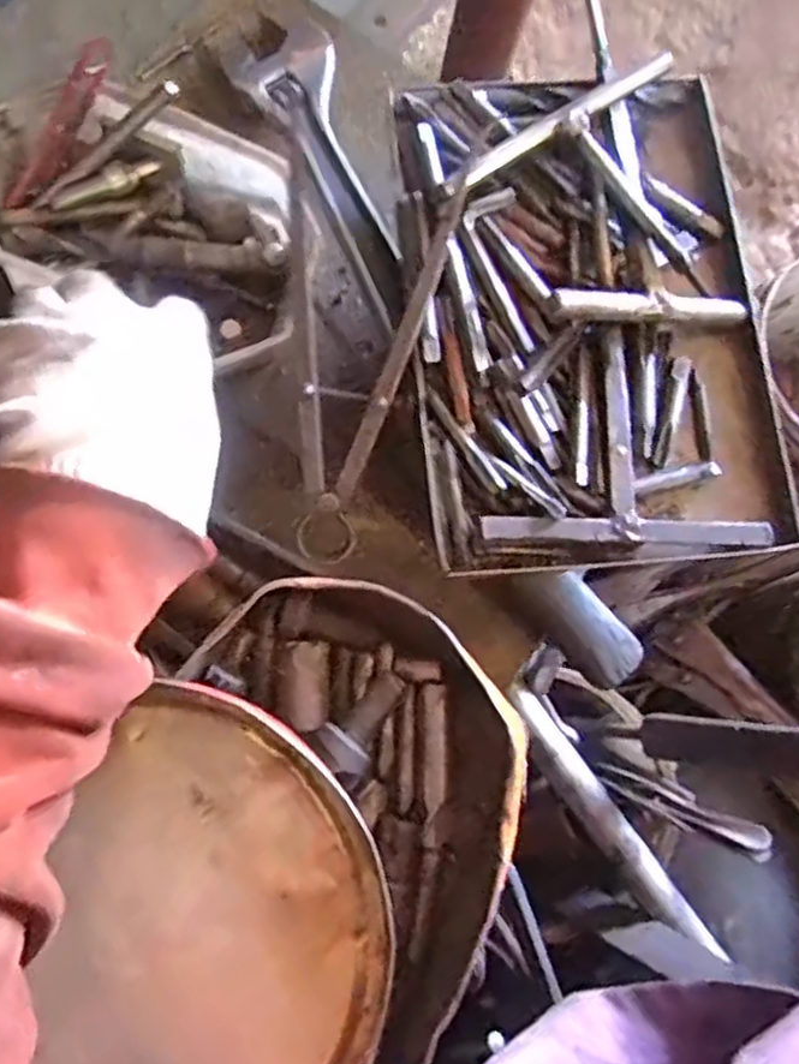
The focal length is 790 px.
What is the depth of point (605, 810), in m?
0.478
